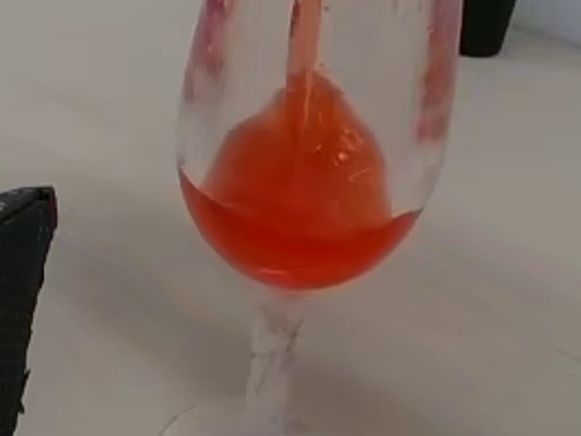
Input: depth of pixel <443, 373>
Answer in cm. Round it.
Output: 34 centimeters
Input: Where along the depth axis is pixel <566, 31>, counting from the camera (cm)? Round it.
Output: 69 centimeters
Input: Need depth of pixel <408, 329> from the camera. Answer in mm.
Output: 362 millimeters
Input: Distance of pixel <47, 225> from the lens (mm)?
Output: 103 millimeters
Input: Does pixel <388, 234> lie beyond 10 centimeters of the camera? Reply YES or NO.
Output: YES
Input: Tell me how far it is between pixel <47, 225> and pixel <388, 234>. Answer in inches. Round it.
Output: 5 inches
